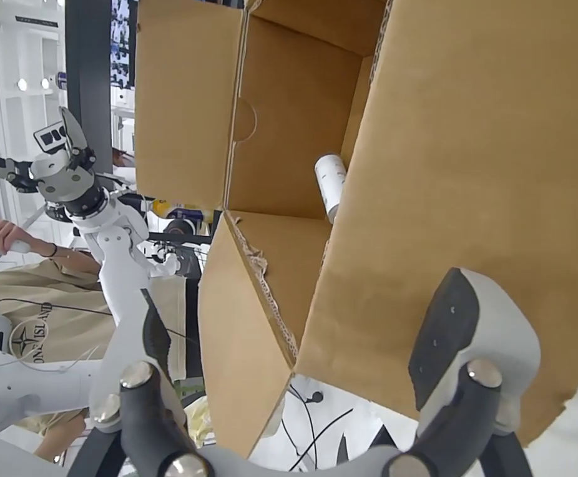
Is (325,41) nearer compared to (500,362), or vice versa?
(500,362)

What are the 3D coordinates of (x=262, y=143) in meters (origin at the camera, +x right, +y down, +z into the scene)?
(-0.037, -0.116, 0.399)

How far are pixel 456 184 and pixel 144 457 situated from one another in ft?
0.386

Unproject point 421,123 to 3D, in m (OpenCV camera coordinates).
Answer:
(0.044, -0.038, 0.102)

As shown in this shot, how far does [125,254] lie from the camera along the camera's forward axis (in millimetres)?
552

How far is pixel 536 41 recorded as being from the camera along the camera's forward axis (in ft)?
0.278

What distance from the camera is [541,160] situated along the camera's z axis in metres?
0.092

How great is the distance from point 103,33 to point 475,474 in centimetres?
108.4

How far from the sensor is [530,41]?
0.085 meters

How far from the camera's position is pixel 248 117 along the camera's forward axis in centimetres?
38.2

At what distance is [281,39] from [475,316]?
0.375m

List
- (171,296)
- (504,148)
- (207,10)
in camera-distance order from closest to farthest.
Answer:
(504,148) < (207,10) < (171,296)

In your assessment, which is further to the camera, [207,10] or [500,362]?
[207,10]

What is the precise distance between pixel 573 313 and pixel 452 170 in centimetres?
7.2

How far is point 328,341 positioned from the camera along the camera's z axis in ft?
0.449

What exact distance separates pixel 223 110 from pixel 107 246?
328 mm

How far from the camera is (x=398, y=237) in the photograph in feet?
0.375

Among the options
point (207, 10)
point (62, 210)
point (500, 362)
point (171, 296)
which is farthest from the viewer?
point (171, 296)

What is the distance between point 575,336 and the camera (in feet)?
0.335

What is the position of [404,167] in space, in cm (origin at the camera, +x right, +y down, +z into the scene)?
(4.0, -2.4, 10.7)

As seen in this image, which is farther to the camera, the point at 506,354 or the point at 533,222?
the point at 533,222

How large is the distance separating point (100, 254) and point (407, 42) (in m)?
0.601

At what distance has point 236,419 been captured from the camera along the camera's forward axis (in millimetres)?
211
